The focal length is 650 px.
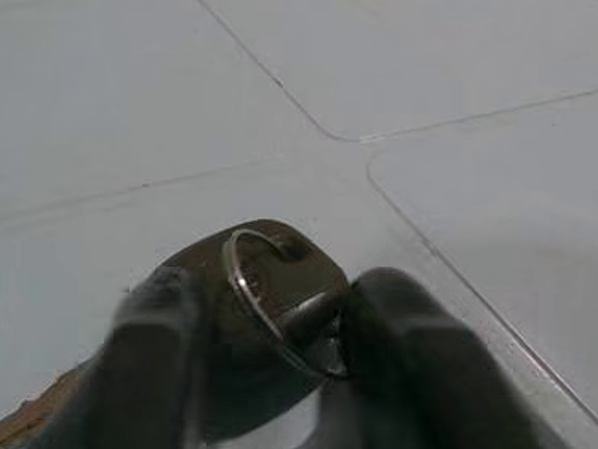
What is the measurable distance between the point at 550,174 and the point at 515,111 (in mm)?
25

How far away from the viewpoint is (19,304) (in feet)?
0.370

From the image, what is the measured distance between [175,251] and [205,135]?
0.044 meters

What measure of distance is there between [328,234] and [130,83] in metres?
0.079

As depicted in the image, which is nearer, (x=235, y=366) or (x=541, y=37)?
(x=235, y=366)

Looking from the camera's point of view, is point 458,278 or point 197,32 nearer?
point 458,278

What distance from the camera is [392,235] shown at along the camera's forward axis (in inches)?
5.14

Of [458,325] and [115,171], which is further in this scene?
[115,171]

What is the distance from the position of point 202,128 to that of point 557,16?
11.7 centimetres

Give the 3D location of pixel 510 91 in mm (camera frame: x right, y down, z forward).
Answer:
(54, -34, 173)

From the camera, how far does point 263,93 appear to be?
0.171m

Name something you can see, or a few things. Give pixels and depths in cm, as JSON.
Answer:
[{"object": "black-headed key", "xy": [250, 305], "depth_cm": 10.1}]

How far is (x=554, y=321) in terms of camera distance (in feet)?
0.386

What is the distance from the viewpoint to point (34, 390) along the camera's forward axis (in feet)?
0.325

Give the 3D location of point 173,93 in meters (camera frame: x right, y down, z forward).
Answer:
(-0.034, -0.035, 0.169)

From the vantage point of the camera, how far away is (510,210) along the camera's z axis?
0.459ft

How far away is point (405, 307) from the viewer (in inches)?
3.73

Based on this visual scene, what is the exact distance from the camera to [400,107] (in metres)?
0.167
